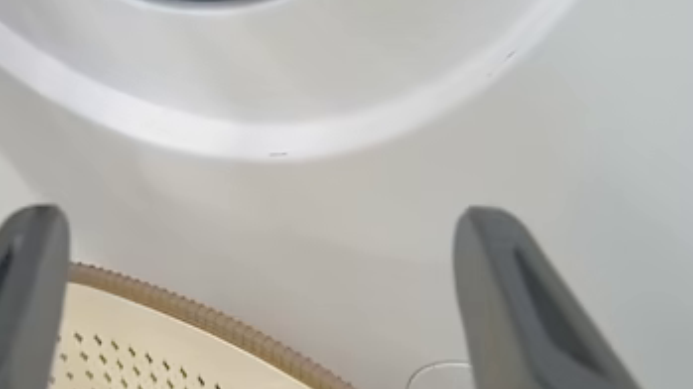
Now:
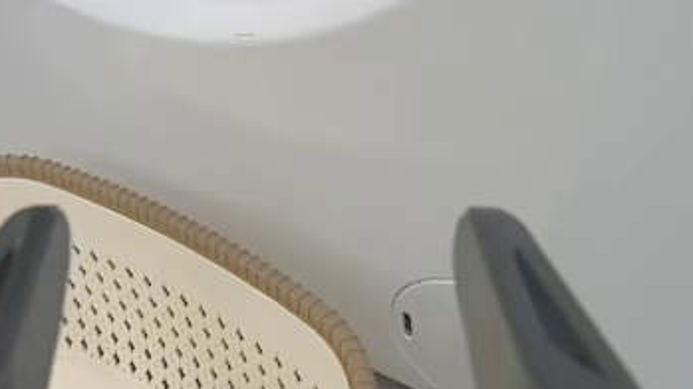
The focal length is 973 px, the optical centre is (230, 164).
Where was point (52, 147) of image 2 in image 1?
[85, 252]
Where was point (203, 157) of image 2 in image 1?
[234, 259]
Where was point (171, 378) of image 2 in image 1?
out of view
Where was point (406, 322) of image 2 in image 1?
out of view
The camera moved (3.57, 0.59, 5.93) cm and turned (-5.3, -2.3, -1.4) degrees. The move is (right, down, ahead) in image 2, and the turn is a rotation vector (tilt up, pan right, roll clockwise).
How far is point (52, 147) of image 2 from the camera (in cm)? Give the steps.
In image 1: (85, 252)
Lens distortion: small
Without the rotation = (85, 252) rotated by (5.3, 2.3, 1.4) degrees = (124, 158)
Disparity in x = 124 - 52 = 72 px
Pixels from centre = 124 - 230 = -106 px
Depth = (focal length · move right - pixels from centre · move ahead) / disparity = (973 · 3.57 - (-106) · 5.93) / 72 = (3473.61 - (-628.58)) / 72 = 4102.19 / 72 = 57.0 cm
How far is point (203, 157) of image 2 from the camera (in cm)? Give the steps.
In image 1: (234, 259)
Lens distortion: small
Without the rotation = (234, 259) rotated by (5.3, 2.3, 1.4) degrees = (272, 169)
Disparity in x = 272 - 203 = 69 px
Pixels from centre = 272 - 230 = 42 px
Depth = (focal length · move right - pixels from centre · move ahead) / disparity = (973 · 3.57 - 42 · 5.93) / 69 = (3473.61 - 249.06) / 69 = 3224.55 / 69 = 46.7 cm
